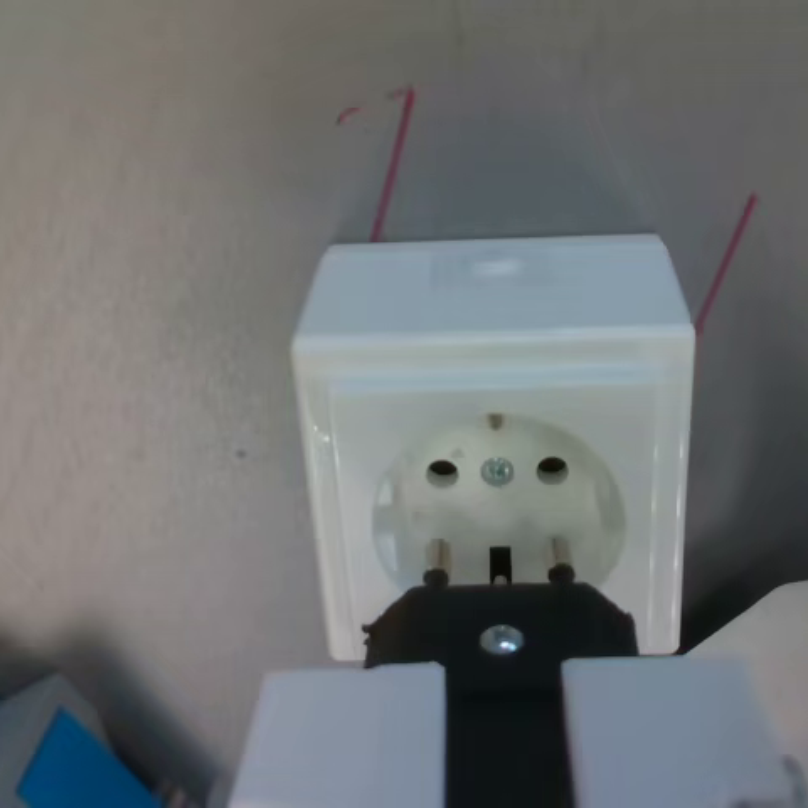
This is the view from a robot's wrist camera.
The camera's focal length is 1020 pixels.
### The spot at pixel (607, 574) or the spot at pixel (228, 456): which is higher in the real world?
the spot at pixel (607, 574)

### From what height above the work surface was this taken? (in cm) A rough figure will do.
19 cm

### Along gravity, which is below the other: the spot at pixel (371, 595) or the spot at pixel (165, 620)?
the spot at pixel (165, 620)

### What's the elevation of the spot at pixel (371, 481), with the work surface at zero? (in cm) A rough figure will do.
5 cm

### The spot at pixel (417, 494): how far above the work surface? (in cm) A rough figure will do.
3 cm

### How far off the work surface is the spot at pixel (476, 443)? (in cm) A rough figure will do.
3 cm

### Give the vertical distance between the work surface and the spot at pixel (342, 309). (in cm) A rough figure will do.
3 cm

